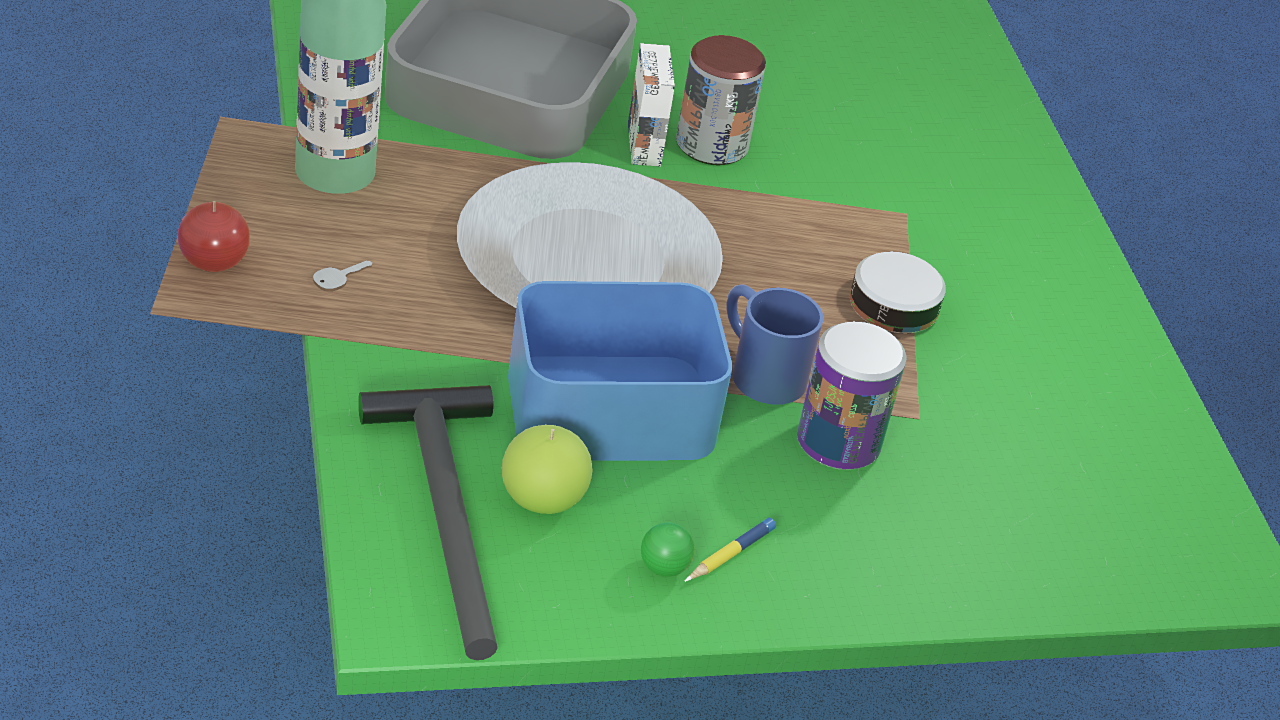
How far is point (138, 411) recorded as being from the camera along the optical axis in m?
2.67

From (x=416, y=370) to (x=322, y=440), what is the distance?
121 millimetres

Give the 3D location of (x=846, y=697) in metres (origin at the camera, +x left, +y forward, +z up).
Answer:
(-0.234, 2.474, -0.382)

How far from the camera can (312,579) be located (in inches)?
98.47

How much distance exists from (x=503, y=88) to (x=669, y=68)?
19.6 cm

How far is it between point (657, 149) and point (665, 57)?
90 millimetres

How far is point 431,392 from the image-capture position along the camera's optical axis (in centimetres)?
183.1

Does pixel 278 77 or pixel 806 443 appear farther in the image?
pixel 278 77

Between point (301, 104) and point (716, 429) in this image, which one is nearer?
point (716, 429)

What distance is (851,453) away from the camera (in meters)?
1.85

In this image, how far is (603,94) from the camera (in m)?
2.19

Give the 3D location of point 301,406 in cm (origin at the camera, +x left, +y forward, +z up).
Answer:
(42.0, 271.4, -5.8)

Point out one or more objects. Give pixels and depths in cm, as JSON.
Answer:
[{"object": "bin", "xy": [621, 350], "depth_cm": 192.8}, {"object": "mug", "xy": [774, 342], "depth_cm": 187.1}]

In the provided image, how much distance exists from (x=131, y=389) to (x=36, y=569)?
0.32 m

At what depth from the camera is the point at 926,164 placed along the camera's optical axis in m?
2.23

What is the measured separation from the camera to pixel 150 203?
297.5 centimetres

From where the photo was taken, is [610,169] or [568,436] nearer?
[568,436]

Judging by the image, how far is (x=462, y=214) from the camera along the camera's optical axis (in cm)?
202.9
